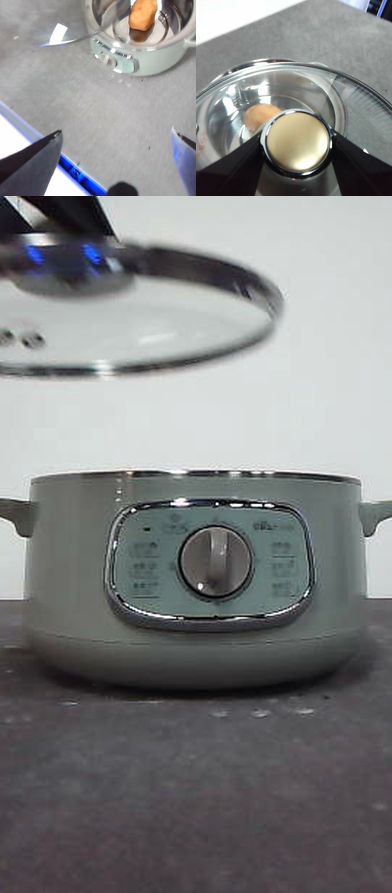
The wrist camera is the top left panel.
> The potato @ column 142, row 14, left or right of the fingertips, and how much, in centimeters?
4.8 centimeters to the right
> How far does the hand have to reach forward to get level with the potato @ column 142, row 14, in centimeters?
roughly 33.8 centimeters
